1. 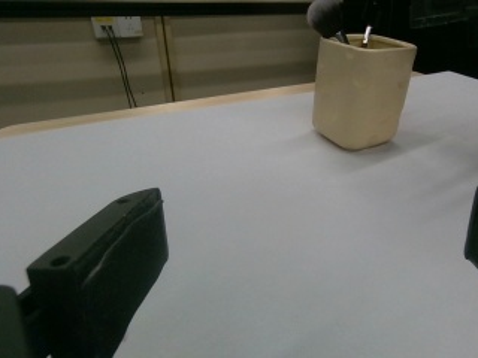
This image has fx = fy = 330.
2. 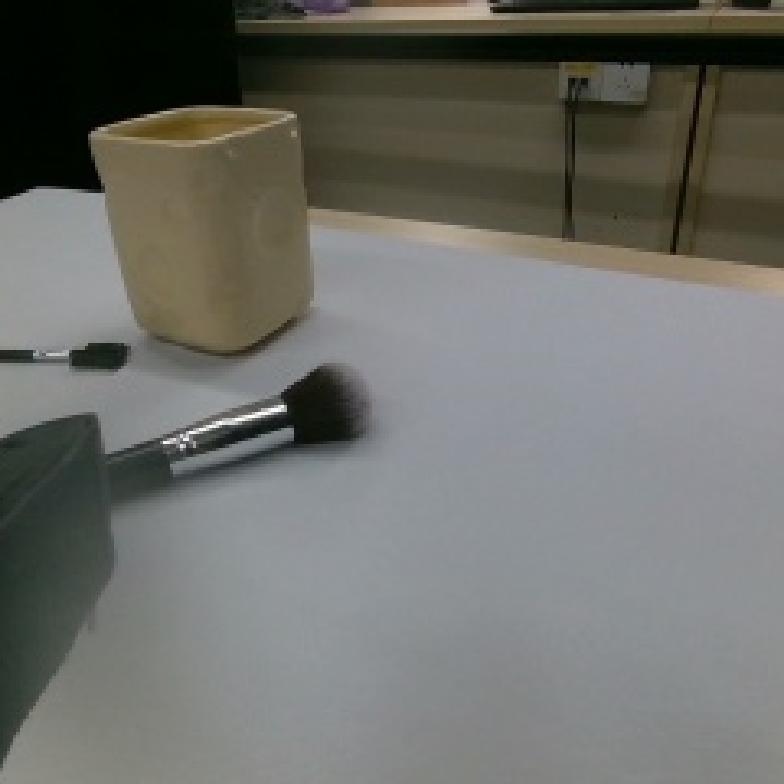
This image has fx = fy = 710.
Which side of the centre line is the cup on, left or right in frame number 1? Right
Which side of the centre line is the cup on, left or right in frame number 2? Left
